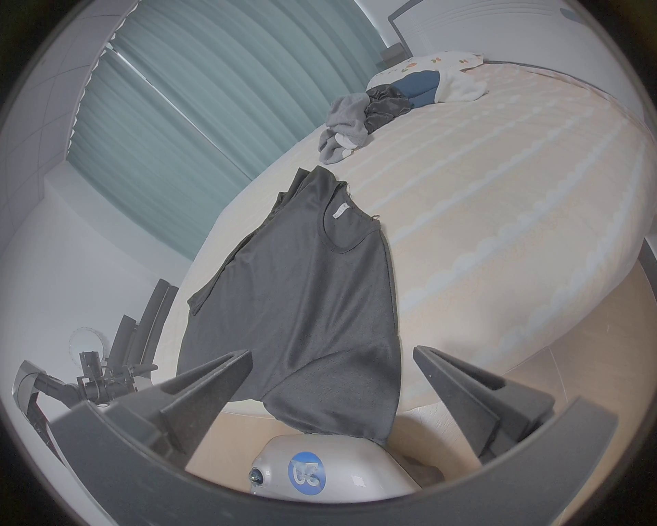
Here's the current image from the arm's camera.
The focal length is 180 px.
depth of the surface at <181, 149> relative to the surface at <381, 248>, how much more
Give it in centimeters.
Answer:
~101.3 centimetres.
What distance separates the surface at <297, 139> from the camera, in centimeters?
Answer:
~138.6 centimetres.
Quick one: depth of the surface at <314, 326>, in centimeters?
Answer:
~19.3 centimetres.
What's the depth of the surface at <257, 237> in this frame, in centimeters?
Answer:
~44.4 centimetres.
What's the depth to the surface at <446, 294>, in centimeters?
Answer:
~13.5 centimetres.
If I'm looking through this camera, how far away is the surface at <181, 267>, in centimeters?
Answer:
~215.4 centimetres.
